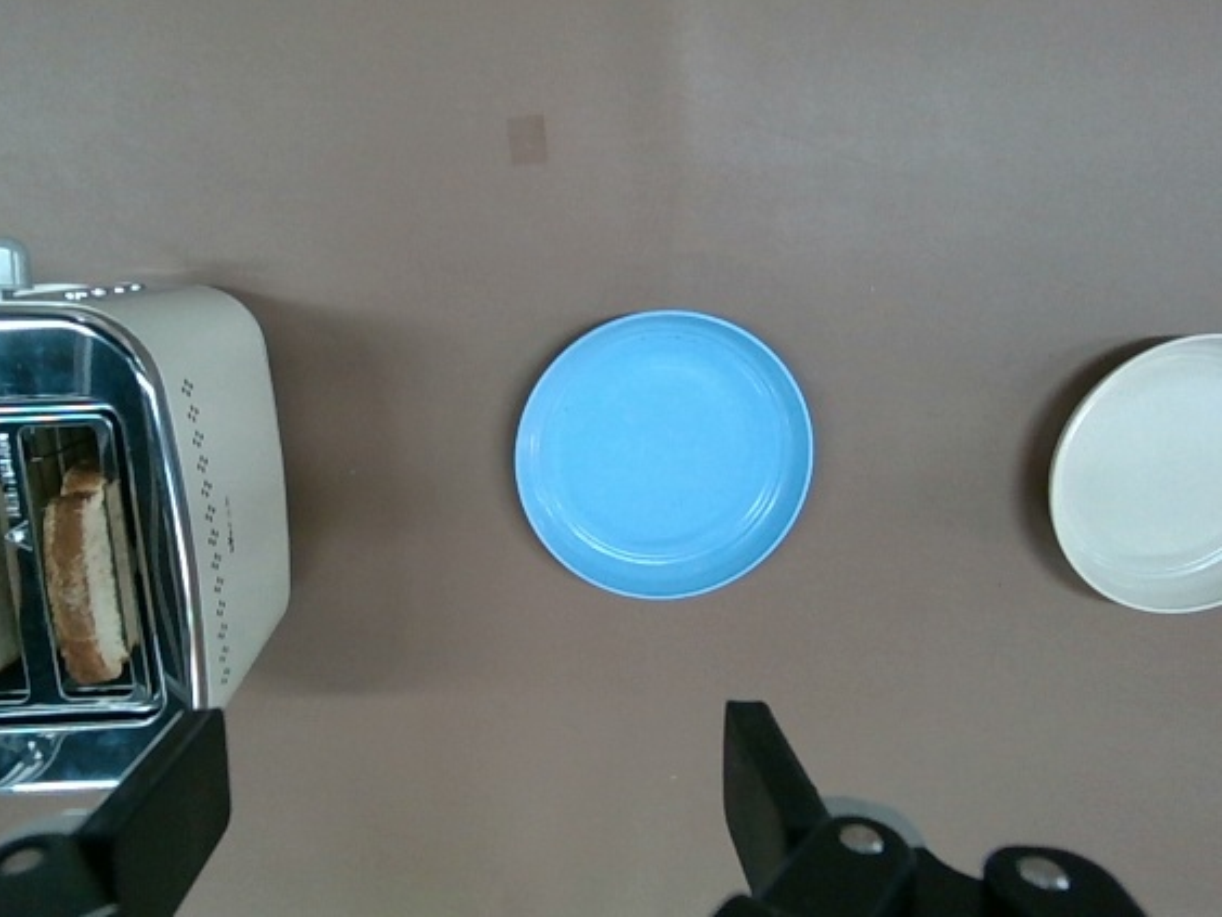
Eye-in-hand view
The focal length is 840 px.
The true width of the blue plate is 19.7 centimeters.
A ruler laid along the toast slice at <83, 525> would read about 9.8 centimeters.
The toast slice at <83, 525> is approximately 3.9 centimeters in width.
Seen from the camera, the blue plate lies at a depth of 56.9 centimeters.
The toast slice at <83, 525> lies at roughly 36.8 centimeters from the camera.
